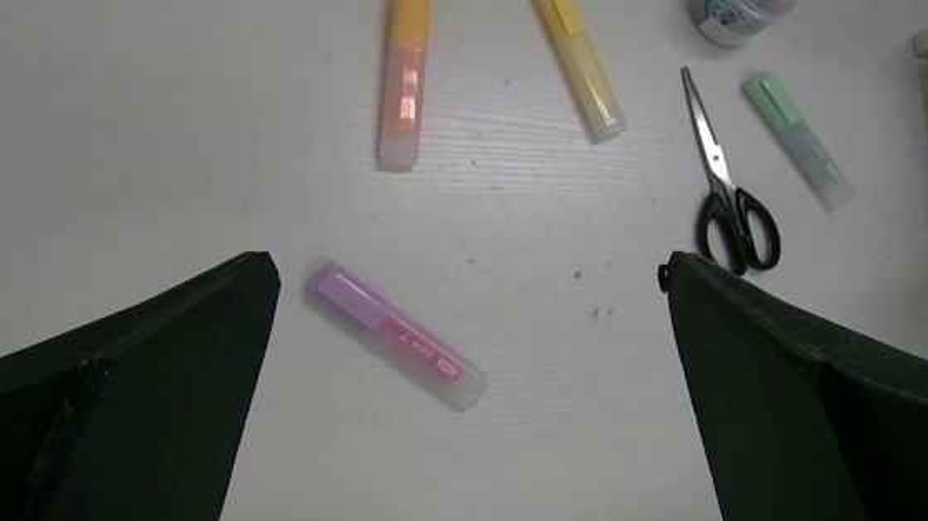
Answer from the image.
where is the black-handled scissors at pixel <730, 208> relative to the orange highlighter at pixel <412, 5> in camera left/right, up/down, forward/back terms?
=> 21.8 cm to the right, 12.8 cm down and 5.2 cm forward.
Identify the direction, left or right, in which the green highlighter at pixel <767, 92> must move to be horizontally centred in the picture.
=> Left.
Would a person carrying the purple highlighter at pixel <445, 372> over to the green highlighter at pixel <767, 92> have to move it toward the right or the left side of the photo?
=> Right.
